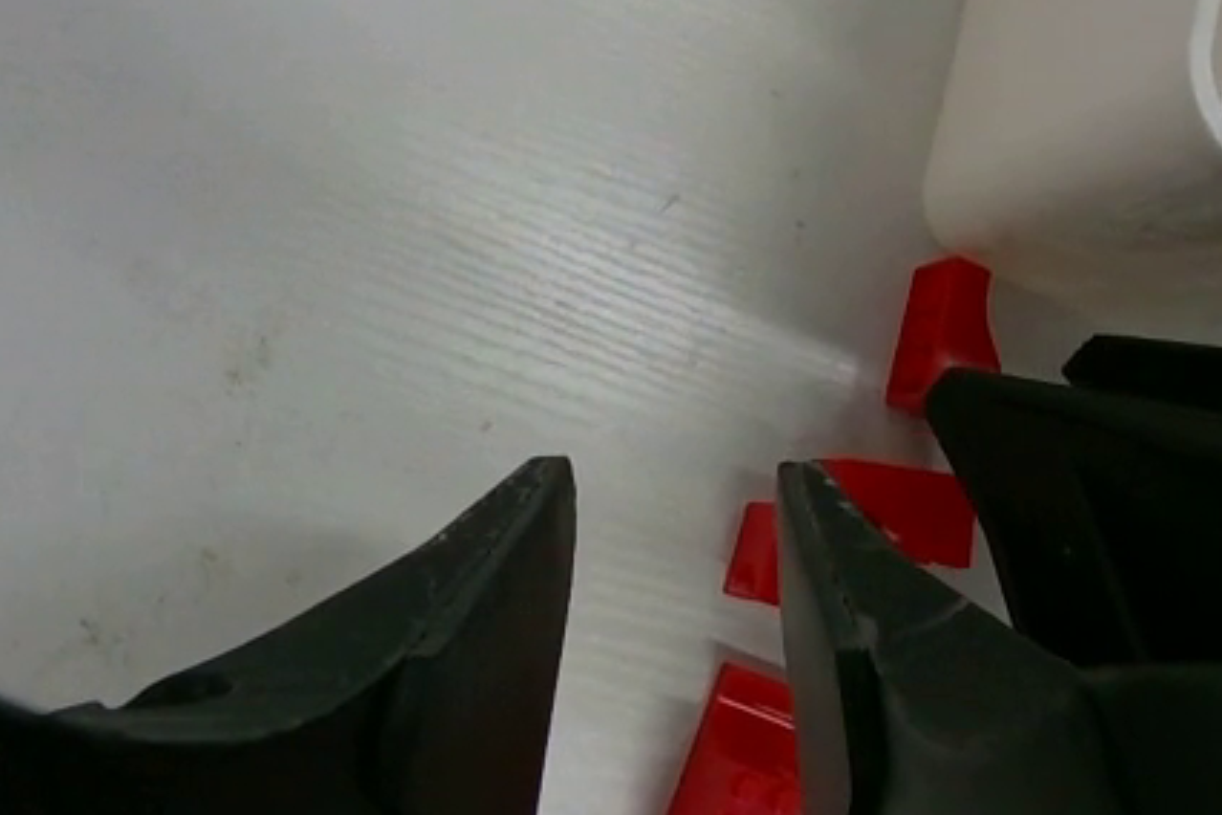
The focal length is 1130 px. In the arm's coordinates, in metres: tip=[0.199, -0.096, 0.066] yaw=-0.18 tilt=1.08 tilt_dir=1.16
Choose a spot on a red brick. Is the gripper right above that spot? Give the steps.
Red brick: at (741, 813)
Spot straight below the gripper: (558, 489)
Error right in the image ≈ 0.031 m
Error up in the image ≈ -0.059 m
Image right, in the arm's axes = (cos(yaw), sin(yaw)) = (cos(-0.18), sin(-0.18)) = (0.984, -0.179)
Image up, in the arm's axes = (-sin(yaw), cos(yaw)) = (0.179, 0.984)
Move = error right × image right + error up × image up = 0.031 × (0.984, -0.179) + (-0.059) × (0.179, 0.984) = (0.020, -0.064) m
New position = tip + move = (0.199, -0.096) + (0.020, -0.064) = (0.219, -0.160) m
Distance to move = √(0.020² + (-0.064)²) = 0.067 m
Lined up (within 0.02 m)? 0.067 ≥ 0.02, so no
